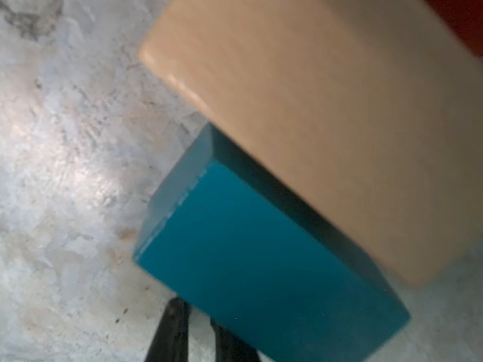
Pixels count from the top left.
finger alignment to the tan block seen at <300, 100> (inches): 0.6 to the right; 2.8 up
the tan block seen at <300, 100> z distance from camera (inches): 2.1
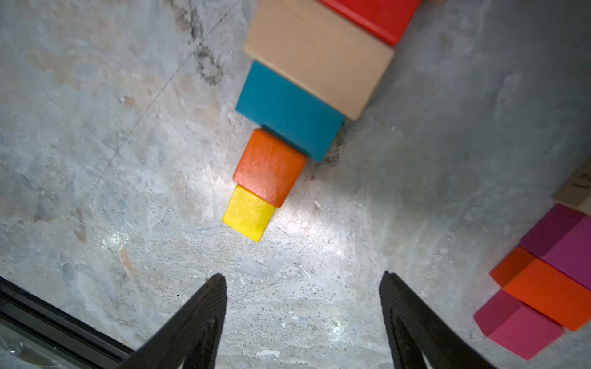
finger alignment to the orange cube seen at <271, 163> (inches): 0.6 to the left; 1.9 up
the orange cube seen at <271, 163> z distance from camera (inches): 4.3
